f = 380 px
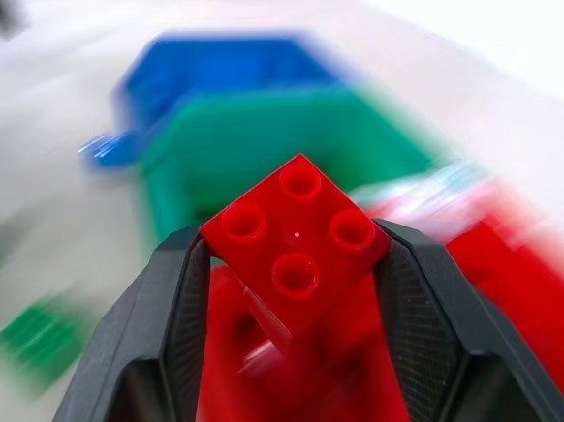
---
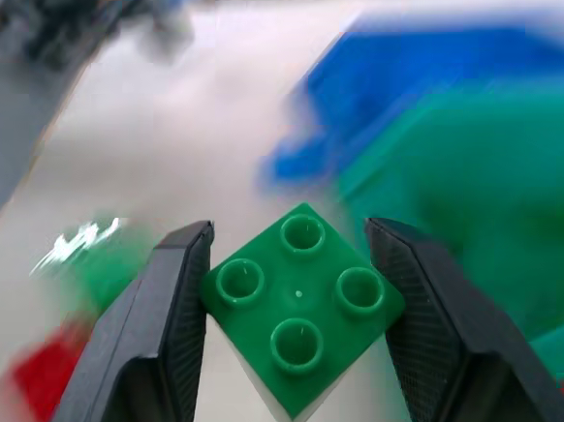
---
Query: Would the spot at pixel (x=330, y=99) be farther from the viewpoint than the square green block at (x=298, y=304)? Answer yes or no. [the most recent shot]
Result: yes
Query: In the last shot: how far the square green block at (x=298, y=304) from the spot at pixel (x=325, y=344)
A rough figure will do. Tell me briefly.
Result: About 9 mm apart.
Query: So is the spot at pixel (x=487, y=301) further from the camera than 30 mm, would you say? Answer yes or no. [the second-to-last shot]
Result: yes
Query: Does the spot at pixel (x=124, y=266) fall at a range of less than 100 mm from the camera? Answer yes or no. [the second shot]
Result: no
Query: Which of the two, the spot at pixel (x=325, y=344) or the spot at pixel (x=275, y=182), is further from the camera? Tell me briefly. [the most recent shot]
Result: The spot at pixel (x=275, y=182) is further.
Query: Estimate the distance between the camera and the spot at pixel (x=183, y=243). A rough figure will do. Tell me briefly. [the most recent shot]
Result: The camera is 83 mm from the spot at pixel (x=183, y=243).
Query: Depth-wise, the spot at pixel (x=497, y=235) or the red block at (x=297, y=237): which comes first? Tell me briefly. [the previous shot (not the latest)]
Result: The nearer one is the red block at (x=297, y=237).
